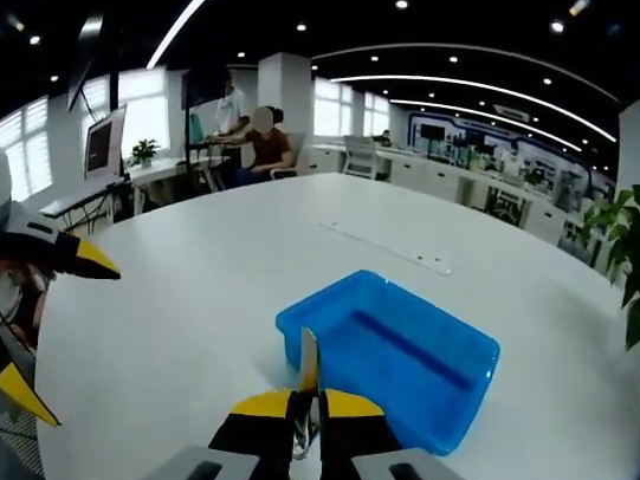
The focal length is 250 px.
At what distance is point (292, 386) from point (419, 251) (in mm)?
345

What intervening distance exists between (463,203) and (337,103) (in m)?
3.70

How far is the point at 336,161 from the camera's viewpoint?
3064 mm

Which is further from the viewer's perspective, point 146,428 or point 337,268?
point 337,268

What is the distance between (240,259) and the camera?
1.250ft

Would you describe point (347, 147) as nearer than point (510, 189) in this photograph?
No

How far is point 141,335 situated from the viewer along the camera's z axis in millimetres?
215

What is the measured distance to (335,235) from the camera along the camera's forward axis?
482 millimetres

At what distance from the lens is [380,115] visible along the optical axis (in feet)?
17.57

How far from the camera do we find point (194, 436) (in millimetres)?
128

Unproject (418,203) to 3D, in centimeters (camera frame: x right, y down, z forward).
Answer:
(31.1, -11.9, 74.8)

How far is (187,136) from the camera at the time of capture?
1.61m

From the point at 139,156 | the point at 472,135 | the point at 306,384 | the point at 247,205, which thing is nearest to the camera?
the point at 306,384

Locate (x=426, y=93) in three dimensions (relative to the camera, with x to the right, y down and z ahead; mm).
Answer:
(2353, -3275, 4480)

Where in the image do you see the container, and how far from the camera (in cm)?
(392, 345), 23.0 cm

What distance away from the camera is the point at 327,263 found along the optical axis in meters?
0.39

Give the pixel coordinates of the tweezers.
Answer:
(308, 375)

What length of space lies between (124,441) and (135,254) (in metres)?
0.37

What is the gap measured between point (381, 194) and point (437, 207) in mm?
192
